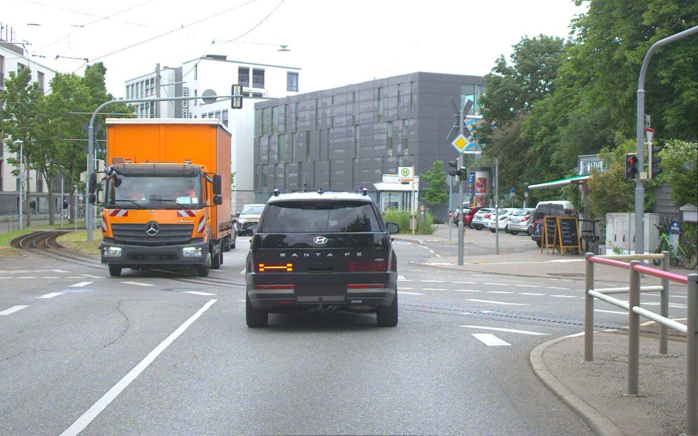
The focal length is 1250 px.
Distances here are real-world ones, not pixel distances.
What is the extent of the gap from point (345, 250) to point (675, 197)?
75.1ft

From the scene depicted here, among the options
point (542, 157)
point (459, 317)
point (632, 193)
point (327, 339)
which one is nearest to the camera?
point (327, 339)

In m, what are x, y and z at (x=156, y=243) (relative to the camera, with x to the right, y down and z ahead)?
(-4.20, 0.65, 27.47)

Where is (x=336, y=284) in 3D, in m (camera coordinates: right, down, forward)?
(-0.12, 0.80, 14.21)

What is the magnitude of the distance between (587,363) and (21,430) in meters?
5.12

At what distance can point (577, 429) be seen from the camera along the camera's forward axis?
8.09m

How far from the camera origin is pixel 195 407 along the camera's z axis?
9362mm

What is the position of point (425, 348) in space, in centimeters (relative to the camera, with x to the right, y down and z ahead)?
(82, 140, 1301)

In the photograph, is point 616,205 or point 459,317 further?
point 616,205

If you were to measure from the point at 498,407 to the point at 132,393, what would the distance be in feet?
10.3

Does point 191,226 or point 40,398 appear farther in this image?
point 191,226

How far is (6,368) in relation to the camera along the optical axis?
1221 centimetres

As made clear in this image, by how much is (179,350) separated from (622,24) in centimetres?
3232

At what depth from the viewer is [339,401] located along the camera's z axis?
943 centimetres

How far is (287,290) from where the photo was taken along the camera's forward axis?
46.8ft

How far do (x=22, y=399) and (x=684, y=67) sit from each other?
34.6m

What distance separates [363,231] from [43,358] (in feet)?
12.7

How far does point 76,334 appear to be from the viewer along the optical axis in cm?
1543

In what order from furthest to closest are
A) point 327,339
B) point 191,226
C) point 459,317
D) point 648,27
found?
point 648,27 > point 191,226 > point 459,317 > point 327,339

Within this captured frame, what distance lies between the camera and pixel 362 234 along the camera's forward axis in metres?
14.2

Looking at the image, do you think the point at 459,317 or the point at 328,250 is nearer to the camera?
the point at 328,250

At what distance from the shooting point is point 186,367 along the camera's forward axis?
1175 centimetres

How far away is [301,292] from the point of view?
14.1m
